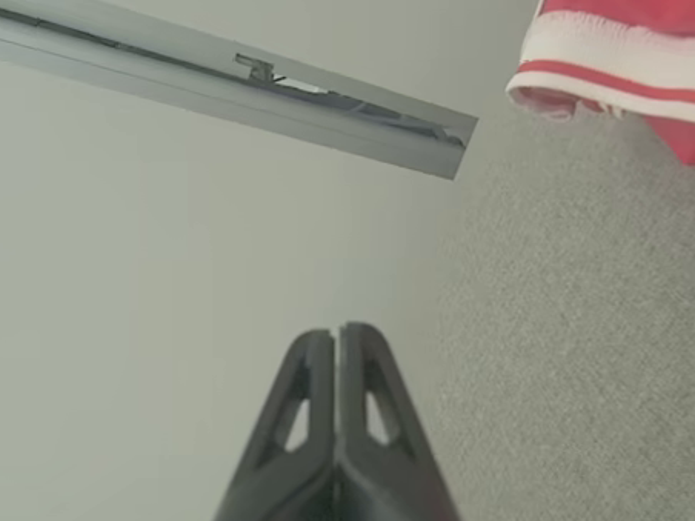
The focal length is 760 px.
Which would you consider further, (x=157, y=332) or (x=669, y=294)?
(x=157, y=332)

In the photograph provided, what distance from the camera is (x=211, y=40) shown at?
723 mm

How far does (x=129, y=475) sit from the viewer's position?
3.045ft

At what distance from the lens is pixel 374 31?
0.730 meters

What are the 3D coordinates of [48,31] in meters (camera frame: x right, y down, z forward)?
(-0.286, -0.219, 0.716)

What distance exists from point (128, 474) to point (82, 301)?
243mm

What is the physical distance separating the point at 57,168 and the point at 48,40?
125 millimetres

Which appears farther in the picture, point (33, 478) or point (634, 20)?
point (33, 478)

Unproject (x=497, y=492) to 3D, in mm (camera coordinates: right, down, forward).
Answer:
(60, 94, 307)

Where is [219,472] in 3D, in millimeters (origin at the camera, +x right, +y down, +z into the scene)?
(-163, 264, 934)

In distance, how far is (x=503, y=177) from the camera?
390 millimetres

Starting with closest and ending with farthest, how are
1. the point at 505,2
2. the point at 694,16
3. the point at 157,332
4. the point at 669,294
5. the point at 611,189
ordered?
the point at 694,16, the point at 669,294, the point at 611,189, the point at 505,2, the point at 157,332

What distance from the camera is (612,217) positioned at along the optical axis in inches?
11.12

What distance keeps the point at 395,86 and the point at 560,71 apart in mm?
549

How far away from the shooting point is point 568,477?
267 mm

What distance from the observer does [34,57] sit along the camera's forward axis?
716 millimetres

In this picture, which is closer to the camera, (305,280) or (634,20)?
(634,20)

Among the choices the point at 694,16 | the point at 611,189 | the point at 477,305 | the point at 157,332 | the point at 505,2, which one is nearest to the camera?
the point at 694,16

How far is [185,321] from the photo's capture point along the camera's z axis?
0.847 metres

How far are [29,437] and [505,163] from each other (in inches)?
28.66

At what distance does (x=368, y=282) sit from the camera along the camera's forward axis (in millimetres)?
845

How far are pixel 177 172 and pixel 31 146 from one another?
14.5 cm

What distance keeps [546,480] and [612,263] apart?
0.083 meters
